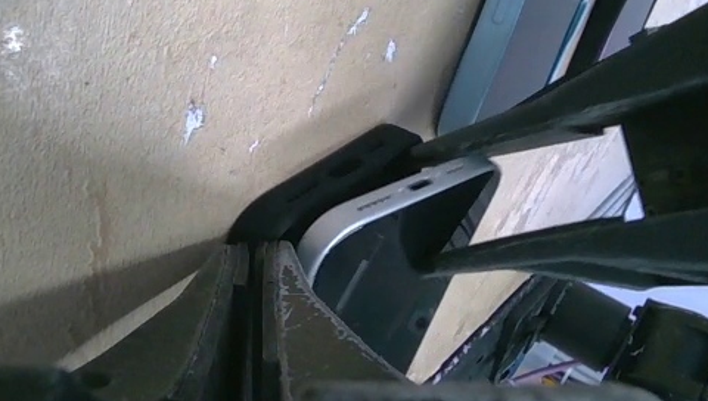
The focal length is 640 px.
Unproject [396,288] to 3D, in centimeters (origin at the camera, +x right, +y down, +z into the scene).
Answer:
(1.2, 2.5, 19.0)

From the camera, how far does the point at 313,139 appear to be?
163 mm

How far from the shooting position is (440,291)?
217 millimetres

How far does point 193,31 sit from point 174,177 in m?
0.03

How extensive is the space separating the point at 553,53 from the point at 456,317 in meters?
0.19

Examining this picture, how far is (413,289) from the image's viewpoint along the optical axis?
0.659ft

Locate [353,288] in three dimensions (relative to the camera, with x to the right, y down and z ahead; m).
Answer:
(-0.001, 0.023, 0.170)

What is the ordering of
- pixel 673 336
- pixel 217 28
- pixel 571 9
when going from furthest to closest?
1. pixel 673 336
2. pixel 571 9
3. pixel 217 28

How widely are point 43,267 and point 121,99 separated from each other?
1.31 inches

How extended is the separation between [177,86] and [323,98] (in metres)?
0.05

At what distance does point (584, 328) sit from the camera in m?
0.56

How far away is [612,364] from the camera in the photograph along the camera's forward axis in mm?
546

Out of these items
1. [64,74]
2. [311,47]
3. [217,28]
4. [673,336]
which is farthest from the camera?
[673,336]

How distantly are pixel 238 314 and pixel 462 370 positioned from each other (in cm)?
36.6

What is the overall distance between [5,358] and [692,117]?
173 mm

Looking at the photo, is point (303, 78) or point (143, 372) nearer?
point (143, 372)

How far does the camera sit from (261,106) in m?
0.14

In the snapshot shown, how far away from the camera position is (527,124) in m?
0.17

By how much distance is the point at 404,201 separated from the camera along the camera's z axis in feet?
0.53

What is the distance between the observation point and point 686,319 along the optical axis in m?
0.53

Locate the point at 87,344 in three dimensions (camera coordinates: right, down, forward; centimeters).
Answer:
(-5.6, 3.0, 12.9)

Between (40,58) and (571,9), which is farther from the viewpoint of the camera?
(571,9)

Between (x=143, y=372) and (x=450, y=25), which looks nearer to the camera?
(x=143, y=372)
